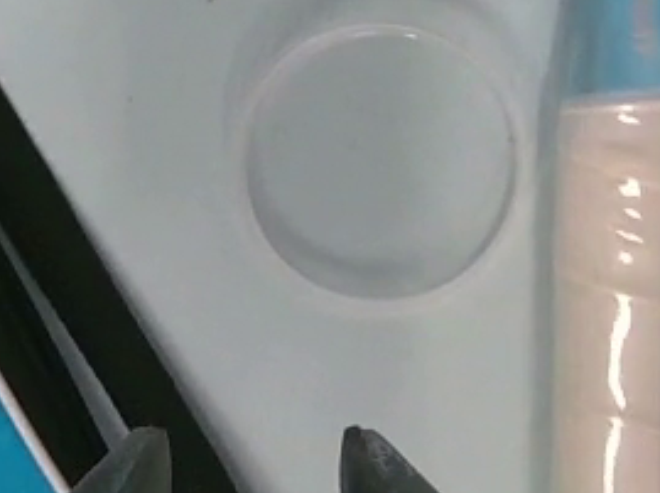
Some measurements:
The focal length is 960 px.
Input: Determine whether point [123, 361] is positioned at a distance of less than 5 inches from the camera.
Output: No.
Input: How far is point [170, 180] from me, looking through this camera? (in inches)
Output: ~9.0 inches.
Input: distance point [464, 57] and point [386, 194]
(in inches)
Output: ~1.3 inches.
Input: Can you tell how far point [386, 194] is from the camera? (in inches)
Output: ~8.7 inches.
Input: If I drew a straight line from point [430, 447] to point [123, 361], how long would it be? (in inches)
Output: ~3.0 inches.
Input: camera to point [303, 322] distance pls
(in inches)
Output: ~9.0 inches.
